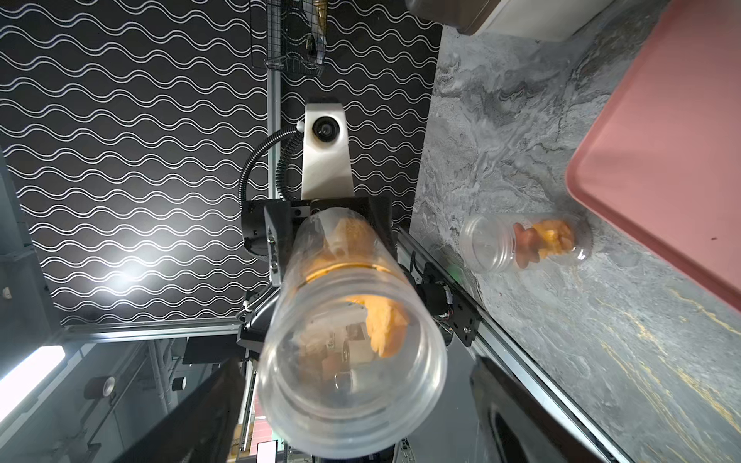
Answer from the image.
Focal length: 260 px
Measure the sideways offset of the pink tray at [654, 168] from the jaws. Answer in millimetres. Right: 273 millimetres.
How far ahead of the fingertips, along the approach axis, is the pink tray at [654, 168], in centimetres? 17.7 centimetres.
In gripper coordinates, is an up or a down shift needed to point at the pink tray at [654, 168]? Up.
